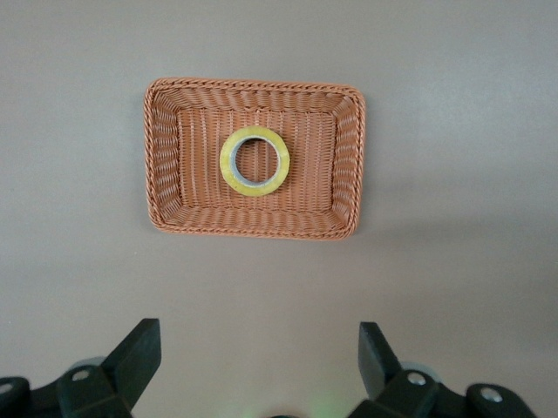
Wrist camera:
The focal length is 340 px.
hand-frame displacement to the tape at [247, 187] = left by 47mm, up by 69mm and forward by 399mm
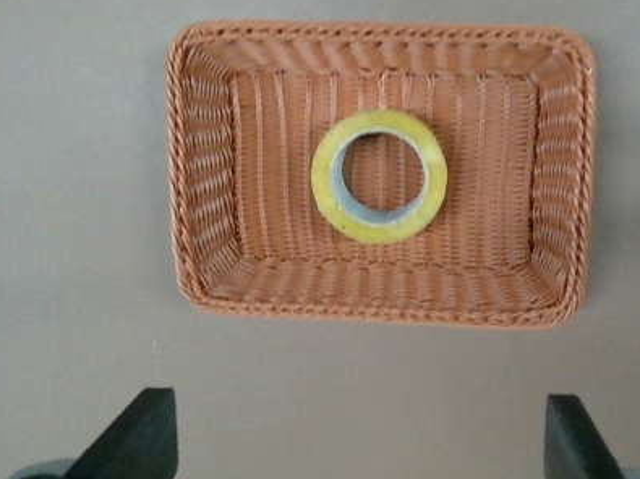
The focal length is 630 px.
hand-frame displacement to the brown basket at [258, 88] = left by 119mm, up by 119mm and forward by 412mm
